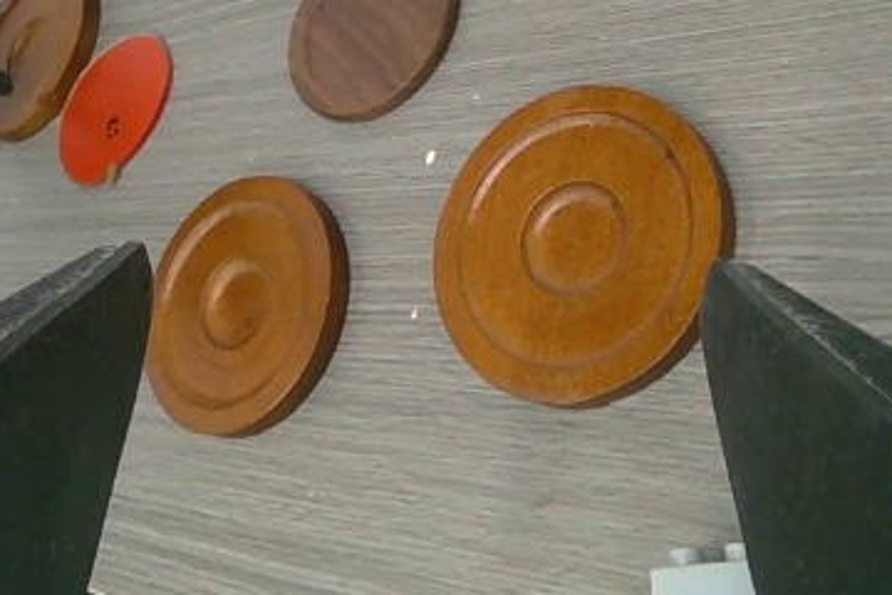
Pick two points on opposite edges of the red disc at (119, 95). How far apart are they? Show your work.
Actual span ≈ 8.5 cm
Edge pixels: (77, 181), (150, 35)
Apparent span = √((150 - 77)² + (181 - 35)²) = 163 px
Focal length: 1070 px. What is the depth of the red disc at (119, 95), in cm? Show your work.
Depth = focal length · actual span / apparent span = 1070 · 8.5 / 163 = 55.8 cm
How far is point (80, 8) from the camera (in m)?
0.60
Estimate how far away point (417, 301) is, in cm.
40.2
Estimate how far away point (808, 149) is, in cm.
33.1
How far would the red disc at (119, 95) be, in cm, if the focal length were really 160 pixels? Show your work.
Depth = focal length · actual span / apparent span = 160 · 8.5 / 163 = 8.3 cm
